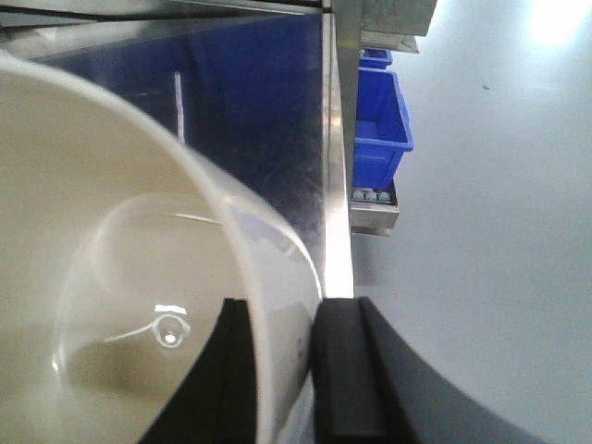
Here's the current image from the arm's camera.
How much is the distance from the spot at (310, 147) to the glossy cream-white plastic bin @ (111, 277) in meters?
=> roughly 0.302 metres
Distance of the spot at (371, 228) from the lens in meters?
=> Estimated at 1.189 metres.
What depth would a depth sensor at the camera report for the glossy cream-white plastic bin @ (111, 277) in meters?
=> Depth: 0.170 metres.
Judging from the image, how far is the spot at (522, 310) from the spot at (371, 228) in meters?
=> Just about 0.437 metres.
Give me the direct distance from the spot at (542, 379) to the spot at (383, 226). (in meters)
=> The distance is about 0.501 metres.
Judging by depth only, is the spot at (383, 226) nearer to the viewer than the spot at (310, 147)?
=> No
